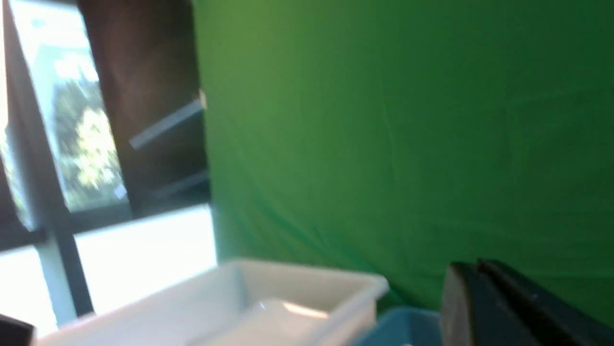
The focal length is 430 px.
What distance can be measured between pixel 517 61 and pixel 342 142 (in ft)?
1.054

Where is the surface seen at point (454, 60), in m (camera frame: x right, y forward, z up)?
(0.213, 0.671, 0.185)

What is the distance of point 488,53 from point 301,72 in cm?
35.5

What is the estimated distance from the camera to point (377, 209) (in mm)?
786

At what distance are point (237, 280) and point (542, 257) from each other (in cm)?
62.9

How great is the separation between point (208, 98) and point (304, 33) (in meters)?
0.324

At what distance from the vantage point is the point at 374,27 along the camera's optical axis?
29.38 inches

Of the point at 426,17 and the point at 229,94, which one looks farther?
the point at 229,94

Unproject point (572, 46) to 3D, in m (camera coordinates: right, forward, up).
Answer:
(0.338, 0.578, 0.178)

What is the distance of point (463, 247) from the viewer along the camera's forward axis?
2.290ft

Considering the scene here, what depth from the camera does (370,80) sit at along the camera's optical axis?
764 mm

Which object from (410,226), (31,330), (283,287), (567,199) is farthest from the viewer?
(283,287)

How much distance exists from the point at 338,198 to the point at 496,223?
28.9cm

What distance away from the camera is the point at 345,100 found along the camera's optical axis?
80.1 cm

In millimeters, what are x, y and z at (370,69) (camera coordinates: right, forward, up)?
(94, 762, 194)

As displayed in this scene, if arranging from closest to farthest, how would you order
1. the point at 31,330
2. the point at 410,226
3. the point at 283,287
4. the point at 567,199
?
the point at 31,330, the point at 567,199, the point at 410,226, the point at 283,287

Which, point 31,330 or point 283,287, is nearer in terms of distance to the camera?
point 31,330

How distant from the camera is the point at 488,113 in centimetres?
65.0

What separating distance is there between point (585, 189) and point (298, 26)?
567 mm

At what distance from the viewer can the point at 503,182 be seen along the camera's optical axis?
64.9 cm

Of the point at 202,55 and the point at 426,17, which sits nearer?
the point at 426,17

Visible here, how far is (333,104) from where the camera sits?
81.7cm

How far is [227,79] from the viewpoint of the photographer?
3.256ft
